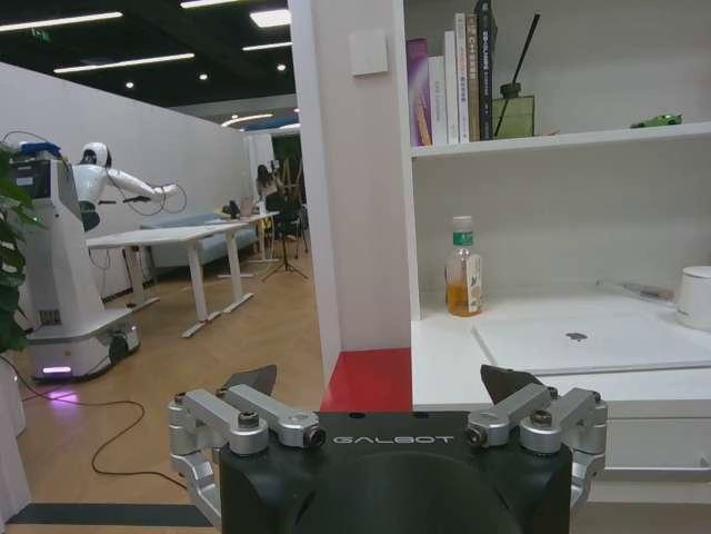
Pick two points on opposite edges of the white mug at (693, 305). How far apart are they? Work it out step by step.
True size ≈ 10.3 cm
Opposite edges: (693, 267), (693, 327)
Size in the image = 327 - 267 = 60 px
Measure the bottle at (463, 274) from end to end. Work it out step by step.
True size ≈ 20.3 cm
Opposite edges: (463, 216), (463, 316)
Size in the image = 316 - 216 = 100 px
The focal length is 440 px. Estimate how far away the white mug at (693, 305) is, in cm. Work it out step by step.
Depth = focal length · true size / size in the image = 440 · 10.3 / 60 = 75.5 cm
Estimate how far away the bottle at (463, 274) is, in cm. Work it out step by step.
Depth = focal length · true size / size in the image = 440 · 20.3 / 100 = 89.3 cm
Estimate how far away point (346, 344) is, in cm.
119.7
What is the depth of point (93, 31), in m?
6.405
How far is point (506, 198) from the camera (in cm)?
105.1
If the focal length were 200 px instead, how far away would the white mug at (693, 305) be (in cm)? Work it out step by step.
Depth = focal length · true size / size in the image = 200 · 10.3 / 60 = 34.3 cm
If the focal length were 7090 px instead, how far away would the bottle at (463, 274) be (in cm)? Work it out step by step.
Depth = focal length · true size / size in the image = 7090 · 20.3 / 100 = 1439.3 cm
